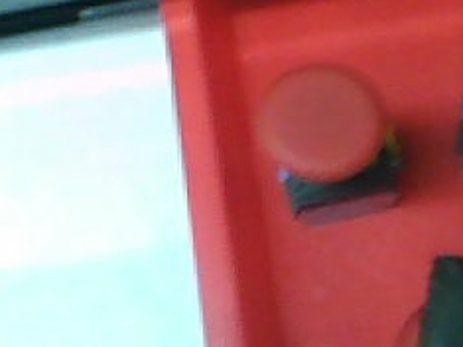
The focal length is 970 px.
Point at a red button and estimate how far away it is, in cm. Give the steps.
Position in the image: (320, 121)
Opposite edges: (279, 78), (367, 166)
Apparent size = √((367 − 279)² + (166 − 78)²) = 124 px
Actual size ≈ 3.7 cm
Depth = focal length × actual size ÷ apparent size = 970 × 3.7 ÷ 124 = 28.9 cm
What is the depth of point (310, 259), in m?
0.349
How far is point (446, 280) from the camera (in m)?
0.107
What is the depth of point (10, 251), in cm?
38.7
